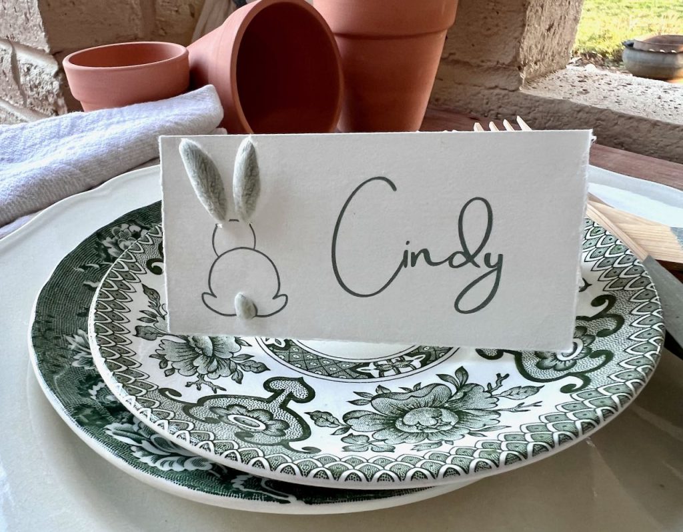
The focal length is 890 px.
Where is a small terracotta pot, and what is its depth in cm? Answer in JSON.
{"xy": [128, 74], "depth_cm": 38.0}
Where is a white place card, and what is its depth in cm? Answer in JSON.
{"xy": [386, 241], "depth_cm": 21.5}
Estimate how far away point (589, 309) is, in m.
0.233
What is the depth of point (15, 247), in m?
0.288
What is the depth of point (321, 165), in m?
0.212
